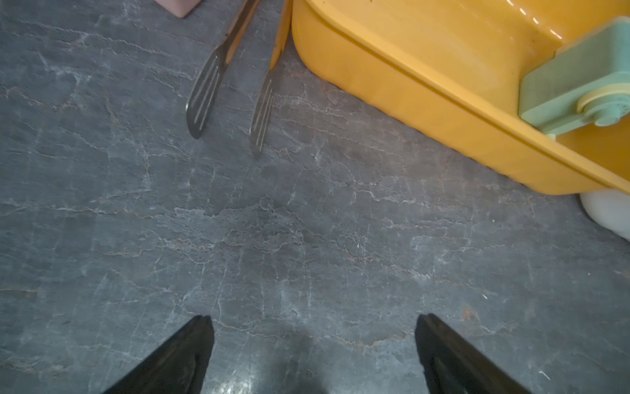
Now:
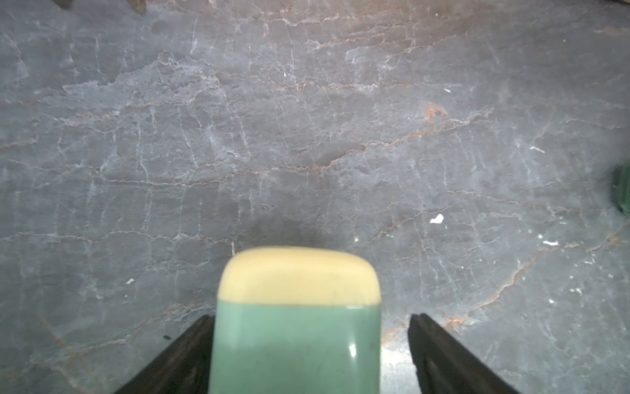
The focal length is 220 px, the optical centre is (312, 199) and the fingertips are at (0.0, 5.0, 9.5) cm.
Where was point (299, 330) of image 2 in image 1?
out of view
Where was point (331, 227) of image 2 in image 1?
out of view
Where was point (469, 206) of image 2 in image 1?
out of view
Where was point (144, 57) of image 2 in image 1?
[248, 197]
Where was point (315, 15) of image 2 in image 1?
[397, 195]
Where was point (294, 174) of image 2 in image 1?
[341, 347]
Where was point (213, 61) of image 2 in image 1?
[303, 217]
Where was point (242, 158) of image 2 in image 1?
[303, 319]
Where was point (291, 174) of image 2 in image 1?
[338, 345]
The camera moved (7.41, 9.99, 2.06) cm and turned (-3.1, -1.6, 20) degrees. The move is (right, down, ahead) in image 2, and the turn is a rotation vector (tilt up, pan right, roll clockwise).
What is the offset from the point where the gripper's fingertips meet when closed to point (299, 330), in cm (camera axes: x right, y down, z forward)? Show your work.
Match in image 1: out of view, so can't triangulate
Depth by eye ≈ 6.3 cm
Right of the camera ≈ -0.4 cm
Down from the camera ≈ 3.5 cm
From the fingertips = (right, down, depth) − fingertips = (-0.4, 3.5, 6.3) − (0.0, 5.0, 9.5) = (-0.4, -1.5, -3.2) cm
Between the fingers? no
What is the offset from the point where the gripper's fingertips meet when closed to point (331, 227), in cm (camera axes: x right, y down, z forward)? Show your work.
Match in image 1: out of view, so can't triangulate
Depth by eye ≈ 15.2 cm
Right of the camera = (x − centre x) × depth ÷ focal length = (331 − 312) × 15.2 ÷ 220 = 1.3 cm
Down from the camera = (y − centre y) × depth ÷ focal length = (227 − 199) × 15.2 ÷ 220 = 1.9 cm
From the fingertips = (right, down, depth) − fingertips = (1.3, 1.9, 15.2) − (0.0, 5.0, 9.5) = (1.3, -3.1, 5.7) cm
Between the fingers? no
